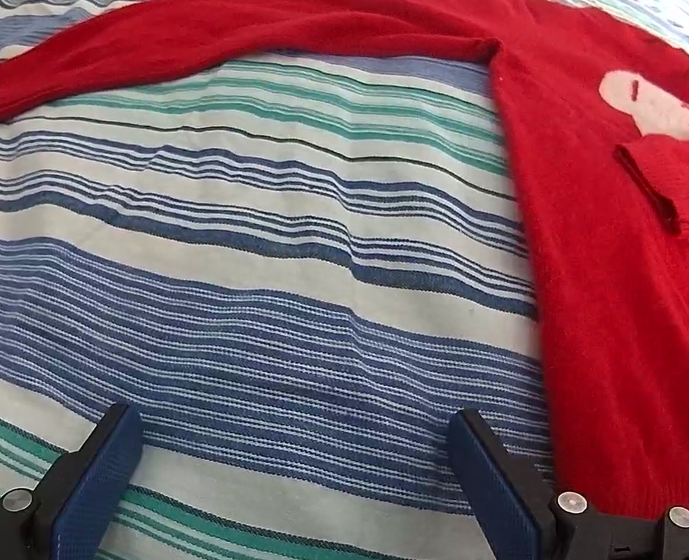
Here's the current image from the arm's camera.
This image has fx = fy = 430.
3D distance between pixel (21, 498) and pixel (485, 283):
14.5 cm.
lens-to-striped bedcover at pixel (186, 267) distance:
12.9 cm.
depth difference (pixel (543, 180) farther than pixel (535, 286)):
2.8 cm.
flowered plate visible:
No.
